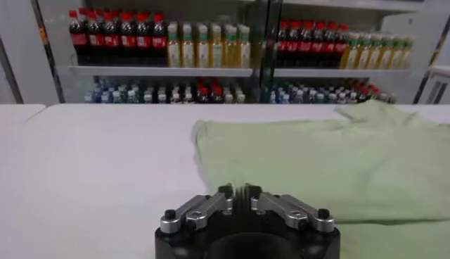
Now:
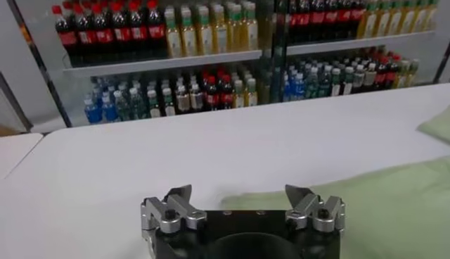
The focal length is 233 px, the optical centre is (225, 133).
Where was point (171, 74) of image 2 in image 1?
[168, 83]
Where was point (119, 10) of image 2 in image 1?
[127, 21]
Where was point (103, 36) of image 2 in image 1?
[110, 41]
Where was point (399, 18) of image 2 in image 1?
[378, 55]
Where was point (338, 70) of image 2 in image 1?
[322, 95]
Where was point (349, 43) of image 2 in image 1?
[332, 72]
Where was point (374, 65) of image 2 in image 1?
[355, 94]
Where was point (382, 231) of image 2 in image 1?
[295, 186]
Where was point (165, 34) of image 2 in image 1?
[166, 45]
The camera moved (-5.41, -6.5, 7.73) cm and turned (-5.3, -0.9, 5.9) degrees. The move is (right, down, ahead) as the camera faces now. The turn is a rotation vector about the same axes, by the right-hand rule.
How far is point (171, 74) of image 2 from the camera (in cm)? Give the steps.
In image 1: (168, 83)
Lens distortion: small
With the camera's turn undone = (168, 83) rotated by (5.3, 0.9, -5.9) degrees = (165, 66)
Shift in y = 66 - 74 = -8 px, too small to triangulate
Depth by eye ≈ 130.0 cm
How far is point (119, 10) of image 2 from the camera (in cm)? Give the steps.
In image 1: (127, 21)
Lens distortion: small
With the camera's turn undone = (127, 21) rotated by (5.3, 0.9, -5.9) degrees = (114, 5)
Shift in x = 114 - 119 = -5 px, too small to triangulate
Depth by eye ≈ 94.5 cm
